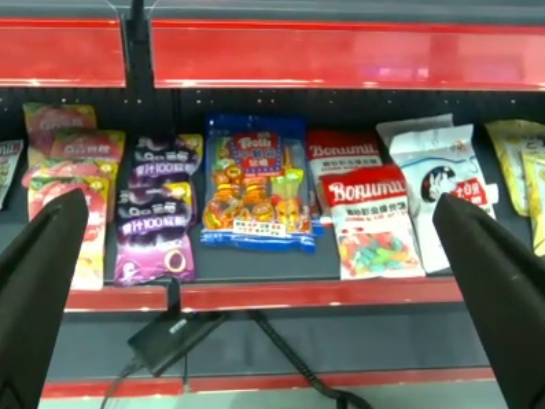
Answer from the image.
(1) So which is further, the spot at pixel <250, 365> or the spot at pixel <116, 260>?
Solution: The spot at pixel <250, 365>
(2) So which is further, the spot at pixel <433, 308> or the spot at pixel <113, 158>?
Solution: The spot at pixel <433, 308>
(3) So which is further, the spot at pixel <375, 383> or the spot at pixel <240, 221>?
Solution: The spot at pixel <375, 383>
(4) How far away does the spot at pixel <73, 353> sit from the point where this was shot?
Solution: 0.878 m
